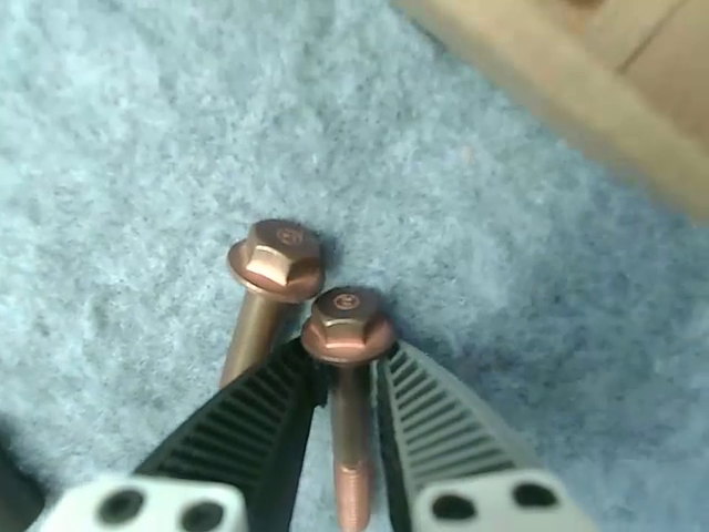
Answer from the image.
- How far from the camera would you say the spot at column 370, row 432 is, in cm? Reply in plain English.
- The distance between the lens and the spot at column 370, row 432 is 12.3 cm.
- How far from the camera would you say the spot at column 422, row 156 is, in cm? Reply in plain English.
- The distance between the lens and the spot at column 422, row 156 is 9.8 cm.
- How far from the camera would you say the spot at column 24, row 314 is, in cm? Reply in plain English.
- The distance between the lens and the spot at column 24, row 314 is 11.9 cm.
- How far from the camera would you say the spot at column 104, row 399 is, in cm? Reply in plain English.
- The distance between the lens and the spot at column 104, row 399 is 12.9 cm.
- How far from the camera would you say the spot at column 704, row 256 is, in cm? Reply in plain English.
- The distance between the lens and the spot at column 704, row 256 is 10.4 cm.
